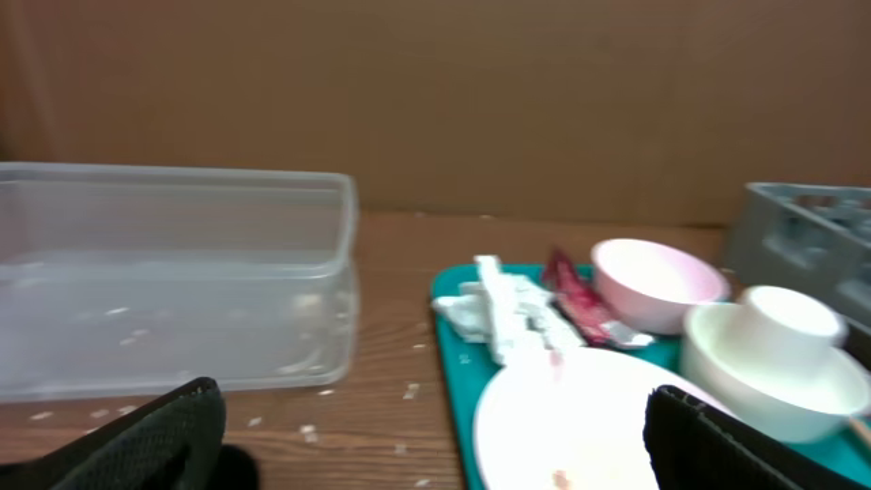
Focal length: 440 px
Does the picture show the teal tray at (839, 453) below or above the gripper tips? below
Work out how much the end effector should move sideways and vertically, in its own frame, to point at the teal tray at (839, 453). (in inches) 11.2 inches to the right / 7.7 inches down
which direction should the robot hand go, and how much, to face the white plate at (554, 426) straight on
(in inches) 3.2 inches to the right / 6.7 inches down
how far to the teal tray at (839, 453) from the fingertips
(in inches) 14.7 inches
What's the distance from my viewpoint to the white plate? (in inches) 11.8 inches
